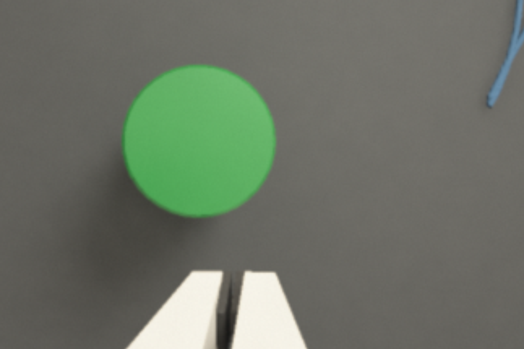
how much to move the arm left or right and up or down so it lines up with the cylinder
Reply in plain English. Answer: 1.6 cm to the left and 1.3 cm up, then it's aligned.
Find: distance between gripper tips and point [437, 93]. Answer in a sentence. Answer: Point [437, 93] is 18.6 cm away.
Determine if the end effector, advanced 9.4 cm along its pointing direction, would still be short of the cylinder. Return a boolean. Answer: False
